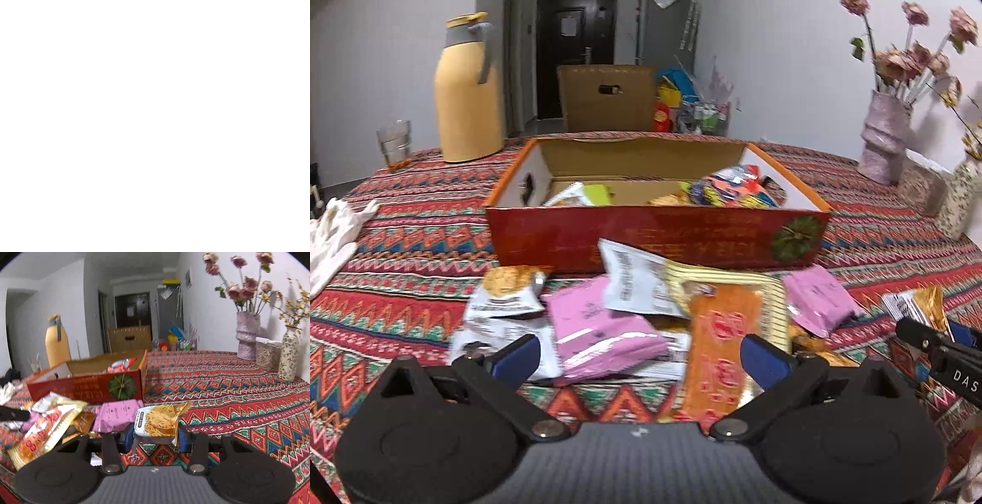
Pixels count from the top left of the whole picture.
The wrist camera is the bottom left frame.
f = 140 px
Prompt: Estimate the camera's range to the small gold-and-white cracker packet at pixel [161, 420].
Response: 0.137 m.

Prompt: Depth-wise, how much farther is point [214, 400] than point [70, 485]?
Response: 0.241 m.

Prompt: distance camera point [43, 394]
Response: 0.283 m.

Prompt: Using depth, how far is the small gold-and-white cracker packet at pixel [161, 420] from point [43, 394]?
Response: 0.321 m.

